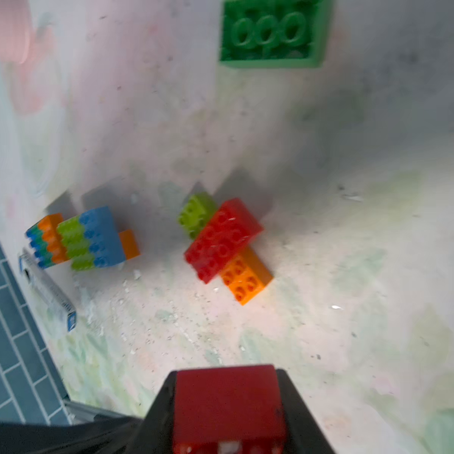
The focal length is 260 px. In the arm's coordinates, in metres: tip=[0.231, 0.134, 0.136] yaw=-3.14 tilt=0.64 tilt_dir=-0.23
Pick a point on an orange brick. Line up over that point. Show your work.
Orange brick: at (247, 280)
Going straight down, the gripper lands at: (323, 260)
Offset right in the image ≈ -0.050 m
Offset up in the image ≈ -0.022 m
Image right, in the arm's axes = (cos(yaw), sin(yaw)) = (cos(-3.14), sin(-3.14)) = (-1.000, -0.002)
Image up, in the arm's axes = (-sin(yaw), cos(yaw)) = (0.002, -1.000)
Move = offset right × image right + offset up × image up = -0.050 × (-1.000, -0.002) + (-0.022) × (0.002, -1.000) = (0.050, 0.022) m
Target = tip + move = (0.231, 0.134) + (0.050, 0.022) = (0.281, 0.156) m
Length of the move = √(0.050² + 0.022²) = 0.055 m
Lined up before moving (within 0.02 m)? 0.055 ≥ 0.02, so no
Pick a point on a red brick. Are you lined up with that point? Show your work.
Red brick: at (228, 413)
Going straight down, the gripper lands at: (323, 260)
Offset right in the image ≈ 0.013 m (as if seen from straight overhead; perspective puts the point's pixel left of the landing spot)
Offset up in the image ≈ 0.010 m (as if seen from straight overhead; perspective puts the point's pixel below the landing spot)
Image right, in the arm's axes = (cos(yaw), sin(yaw)) = (cos(-3.14), sin(-3.14)) = (-1.000, -0.002)
Image up, in the arm's axes = (-sin(yaw), cos(yaw)) = (0.002, -1.000)
Move = offset right × image right + offset up × image up = 0.013 × (-1.000, -0.002) + 0.010 × (0.002, -1.000) = (-0.013, -0.010) m
Target = tip + move = (0.231, 0.134) + (-0.013, -0.010) = (0.218, 0.124) m
Length of the move = √((-0.013)² + (-0.010)²) = 0.016 m
Lined up (within 0.02 m)? 0.016 < 0.02, so yes
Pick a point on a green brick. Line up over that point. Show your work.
Green brick: at (274, 31)
Going straight down, the gripper lands at: (323, 260)
Offset right in the image ≈ -0.035 m
Offset up in the image ≈ 0.135 m
Image right, in the arm's axes = (cos(yaw), sin(yaw)) = (cos(-3.14), sin(-3.14)) = (-1.000, -0.002)
Image up, in the arm's axes = (-sin(yaw), cos(yaw)) = (0.002, -1.000)
Move = offset right × image right + offset up × image up = -0.035 × (-1.000, -0.002) + 0.135 × (0.002, -1.000) = (0.035, -0.135) m
Target = tip + move = (0.231, 0.134) + (0.035, -0.135) = (0.266, -0.001) m
Length of the move = √(0.035² + (-0.135)²) = 0.139 m
Lined up before moving (within 0.02 m)? 0.139 ≥ 0.02, so no
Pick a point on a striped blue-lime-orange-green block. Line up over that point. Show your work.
Striped blue-lime-orange-green block: at (87, 239)
Going straight down, the gripper lands at: (323, 260)
Offset right in the image ≈ -0.251 m
Offset up in the image ≈ -0.023 m (as if seen from straight overhead; perspective puts the point's pixel above the landing spot)
Image right, in the arm's axes = (cos(yaw), sin(yaw)) = (cos(-3.14), sin(-3.14)) = (-1.000, -0.002)
Image up, in the arm's axes = (-sin(yaw), cos(yaw)) = (0.002, -1.000)
Move = offset right × image right + offset up × image up = -0.251 × (-1.000, -0.002) + (-0.023) × (0.002, -1.000) = (0.251, 0.024) m
Target = tip + move = (0.231, 0.134) + (0.251, 0.024) = (0.482, 0.158) m
Length of the move = √(0.251² + 0.024²) = 0.252 m
Lined up before moving (within 0.02 m)? 0.252 ≥ 0.02, so no
